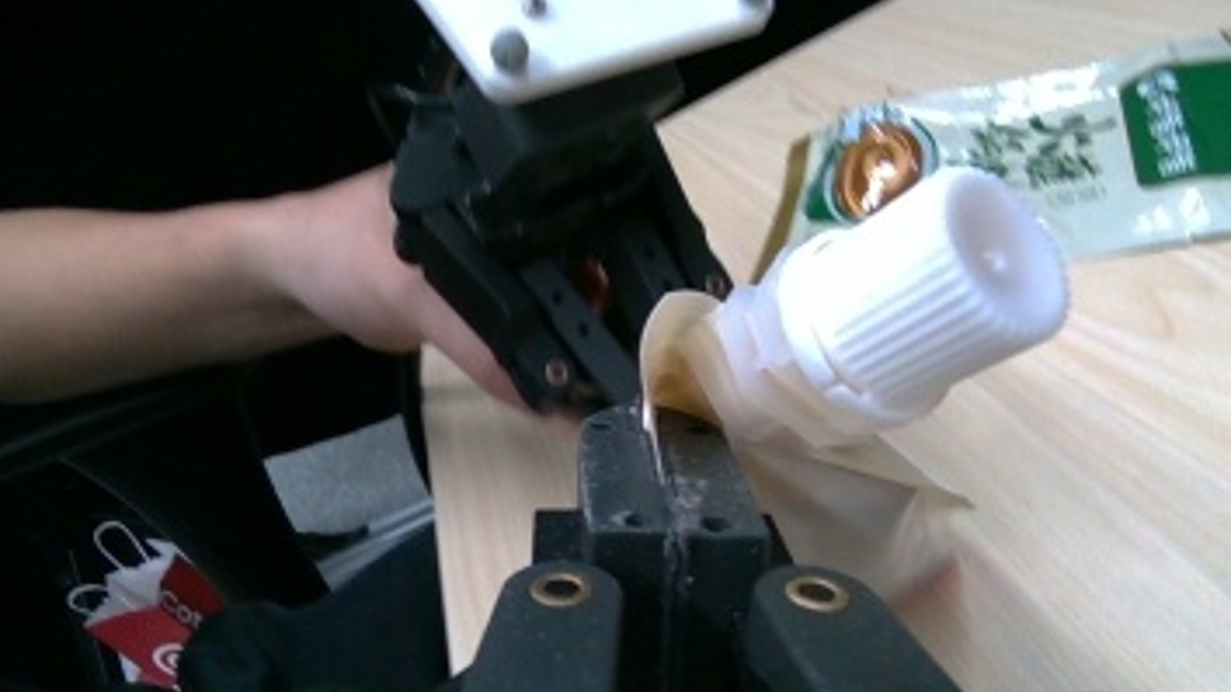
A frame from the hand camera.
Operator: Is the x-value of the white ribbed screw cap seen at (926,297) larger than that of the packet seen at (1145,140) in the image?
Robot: No.
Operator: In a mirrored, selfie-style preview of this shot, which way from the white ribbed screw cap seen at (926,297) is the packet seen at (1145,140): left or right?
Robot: Left.
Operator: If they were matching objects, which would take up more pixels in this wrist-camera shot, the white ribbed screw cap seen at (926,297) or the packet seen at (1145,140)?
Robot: The white ribbed screw cap.
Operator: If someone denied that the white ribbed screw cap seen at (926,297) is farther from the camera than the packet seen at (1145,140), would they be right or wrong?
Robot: Right.
